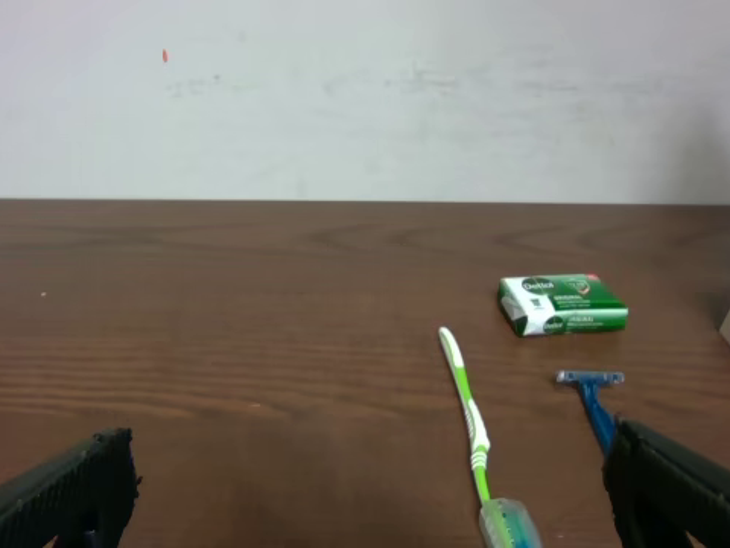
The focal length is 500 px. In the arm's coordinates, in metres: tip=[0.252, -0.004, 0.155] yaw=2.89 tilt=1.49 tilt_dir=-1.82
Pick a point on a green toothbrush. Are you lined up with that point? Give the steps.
Green toothbrush: at (504, 516)
Going straight down, the gripper lands: below the image
Gap right in the image ≈ 0.079 m
Gap up in the image ≈ 0.086 m
Image right, in the arm's axes = (cos(yaw), sin(yaw)) = (cos(2.89), sin(2.89)) = (-0.969, 0.249)
Image up, in the arm's axes = (-sin(yaw), cos(yaw)) = (-0.249, -0.969)
Move = gap right × image right + gap up × image up = 0.079 × (-0.969, 0.249) + 0.086 × (-0.249, -0.969) = (-0.098, -0.064) m
New position = tip + move = (0.252, -0.004) + (-0.098, -0.064) = (0.154, -0.068) m
Distance to move = √((-0.098)² + (-0.064)²) = 0.117 m
Lined up (within 0.02 m)? 0.117 ≥ 0.02, so no
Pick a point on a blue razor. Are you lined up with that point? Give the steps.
Blue razor: at (589, 381)
Going straight down, the gripper lands: below the image
Gap right in the image ≈ 0.163 m
Gap up in the image ≈ 0.190 m
Image right, in the arm's axes = (cos(yaw), sin(yaw)) = (cos(2.89), sin(2.89)) = (-0.969, 0.249)
Image up, in the arm's axes = (-sin(yaw), cos(yaw)) = (-0.249, -0.969)
Move = gap right × image right + gap up × image up = 0.163 × (-0.969, 0.249) + 0.190 × (-0.249, -0.969) = (-0.205, -0.144) m
New position = tip + move = (0.252, -0.004) + (-0.205, -0.144) = (0.047, -0.148) m
Distance to move = √((-0.205)² + (-0.144)²) = 0.251 m
Lined up (within 0.02 m)? 0.251 ≥ 0.02, so no
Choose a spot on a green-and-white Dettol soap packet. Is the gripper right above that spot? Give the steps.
Green-and-white Dettol soap packet: at (551, 305)
Going straight down, the gripper lands: below the image
Gap right in the image ≈ 0.153 m
Gap up in the image ≈ 0.253 m
Image right, in the arm's axes = (cos(yaw), sin(yaw)) = (cos(2.89), sin(2.89)) = (-0.969, 0.249)
Image up, in the arm's axes = (-sin(yaw), cos(yaw)) = (-0.249, -0.969)
Move = gap right × image right + gap up × image up = 0.153 × (-0.969, 0.249) + 0.253 × (-0.249, -0.969) = (-0.211, -0.207) m
New position = tip + move = (0.252, -0.004) + (-0.211, -0.207) = (0.041, -0.211) m
Distance to move = √((-0.211)² + (-0.207)²) = 0.296 m
Lined up (within 0.02 m)? 0.296 ≥ 0.02, so no
